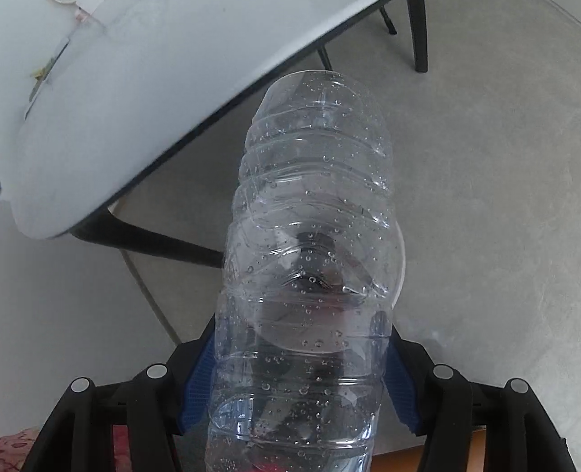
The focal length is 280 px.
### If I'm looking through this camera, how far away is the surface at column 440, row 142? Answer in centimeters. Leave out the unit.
82.0

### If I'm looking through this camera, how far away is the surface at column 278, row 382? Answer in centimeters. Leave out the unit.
7.6

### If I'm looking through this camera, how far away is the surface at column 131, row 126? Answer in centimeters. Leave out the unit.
21.5

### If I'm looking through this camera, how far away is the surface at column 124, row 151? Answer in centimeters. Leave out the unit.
21.2

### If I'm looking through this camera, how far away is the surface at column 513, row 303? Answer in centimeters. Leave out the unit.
66.2

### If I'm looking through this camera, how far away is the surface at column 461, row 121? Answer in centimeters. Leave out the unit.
79.8

